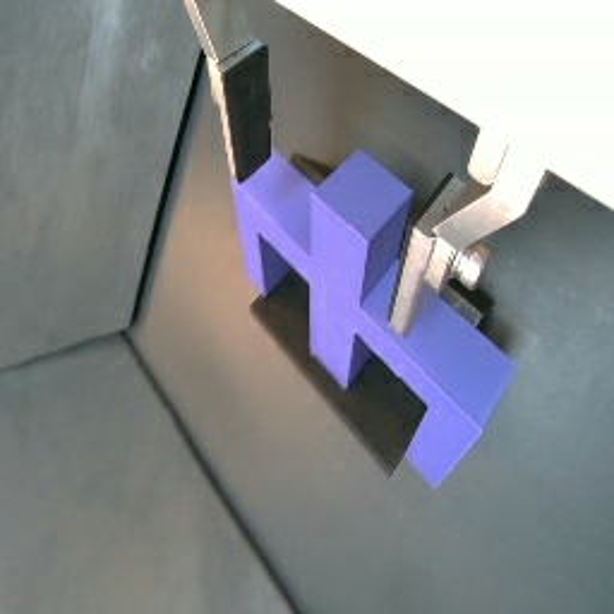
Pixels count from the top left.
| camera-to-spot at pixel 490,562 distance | 0.217 m |
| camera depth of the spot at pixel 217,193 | 0.316 m |
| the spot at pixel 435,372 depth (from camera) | 0.156 m |
